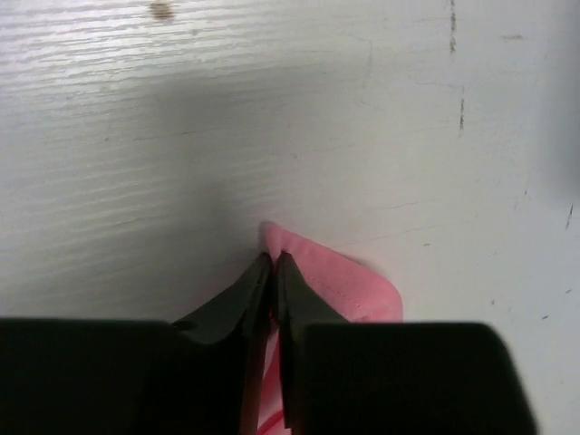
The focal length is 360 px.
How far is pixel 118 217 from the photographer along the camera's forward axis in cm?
12.6

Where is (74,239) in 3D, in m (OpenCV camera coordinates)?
(-0.076, 0.006, 0.124)

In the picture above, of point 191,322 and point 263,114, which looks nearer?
point 191,322

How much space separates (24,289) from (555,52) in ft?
0.791

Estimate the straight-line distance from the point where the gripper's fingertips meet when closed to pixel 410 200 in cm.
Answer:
6.9

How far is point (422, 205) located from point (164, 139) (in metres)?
0.116

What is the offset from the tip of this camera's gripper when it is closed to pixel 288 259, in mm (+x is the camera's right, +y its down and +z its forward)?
(6, -3, -14)

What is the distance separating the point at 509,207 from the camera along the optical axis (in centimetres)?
18.4

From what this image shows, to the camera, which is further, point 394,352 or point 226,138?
point 226,138

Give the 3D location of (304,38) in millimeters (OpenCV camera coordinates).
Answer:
(5, -66, 125)

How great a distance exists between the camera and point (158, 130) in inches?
4.76

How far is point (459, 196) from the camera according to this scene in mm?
171

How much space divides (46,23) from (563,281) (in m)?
0.284

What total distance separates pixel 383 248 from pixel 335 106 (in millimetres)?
70

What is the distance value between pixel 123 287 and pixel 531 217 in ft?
0.674

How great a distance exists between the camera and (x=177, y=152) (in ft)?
0.410

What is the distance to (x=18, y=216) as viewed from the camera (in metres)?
0.116

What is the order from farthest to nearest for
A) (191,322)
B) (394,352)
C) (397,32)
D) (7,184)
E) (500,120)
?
(500,120) > (397,32) > (7,184) > (191,322) > (394,352)

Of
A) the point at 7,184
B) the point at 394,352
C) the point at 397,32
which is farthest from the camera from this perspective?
the point at 397,32

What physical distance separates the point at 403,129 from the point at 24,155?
13.9cm

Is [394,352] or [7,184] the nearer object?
[394,352]

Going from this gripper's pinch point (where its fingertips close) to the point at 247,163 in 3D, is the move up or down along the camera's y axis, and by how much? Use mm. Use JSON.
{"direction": "up", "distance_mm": 39}

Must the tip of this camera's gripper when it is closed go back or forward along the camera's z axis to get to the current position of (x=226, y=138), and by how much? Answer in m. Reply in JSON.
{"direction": "back", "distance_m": 0.021}

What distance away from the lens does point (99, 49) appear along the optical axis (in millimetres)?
108

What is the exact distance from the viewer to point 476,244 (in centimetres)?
18.5

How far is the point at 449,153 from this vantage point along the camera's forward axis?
16.1cm

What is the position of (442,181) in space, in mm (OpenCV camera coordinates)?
(71, -19, 165)
